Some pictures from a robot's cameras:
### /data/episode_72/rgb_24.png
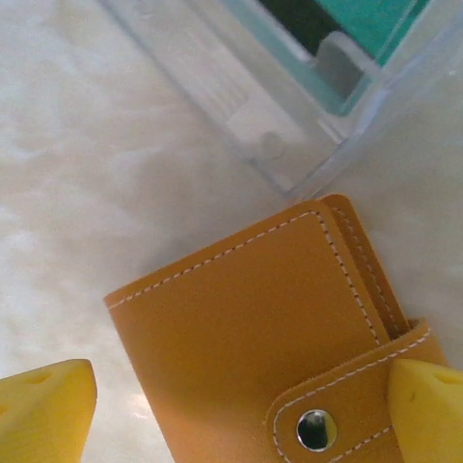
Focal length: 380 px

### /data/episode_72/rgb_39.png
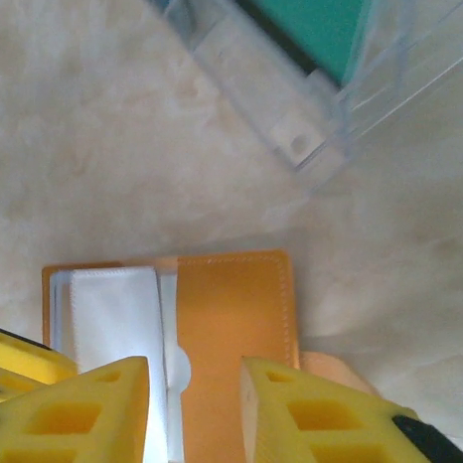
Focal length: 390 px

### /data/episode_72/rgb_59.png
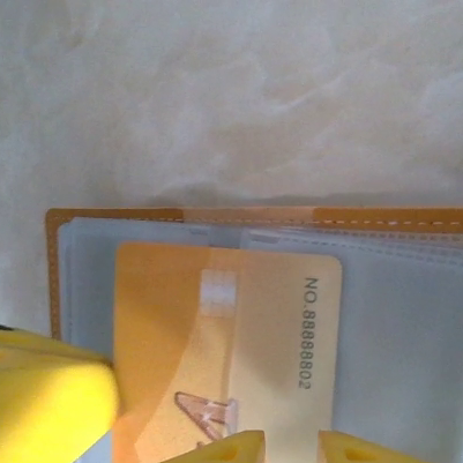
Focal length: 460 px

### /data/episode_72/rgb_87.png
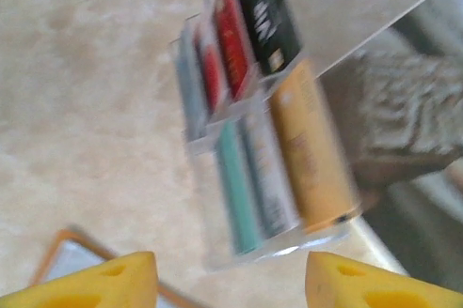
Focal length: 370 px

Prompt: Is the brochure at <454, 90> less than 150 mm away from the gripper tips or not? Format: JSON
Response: {"value": false}

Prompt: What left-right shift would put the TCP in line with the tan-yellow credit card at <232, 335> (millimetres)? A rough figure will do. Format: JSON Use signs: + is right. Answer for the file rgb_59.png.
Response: {"right_mm": -14}

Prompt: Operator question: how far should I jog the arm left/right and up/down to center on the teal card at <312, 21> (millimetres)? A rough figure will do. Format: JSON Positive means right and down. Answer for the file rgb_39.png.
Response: {"right_mm": 35, "down_mm": -78}

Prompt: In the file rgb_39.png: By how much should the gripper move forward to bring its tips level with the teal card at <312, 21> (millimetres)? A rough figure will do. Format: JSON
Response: {"value_mm": 61}

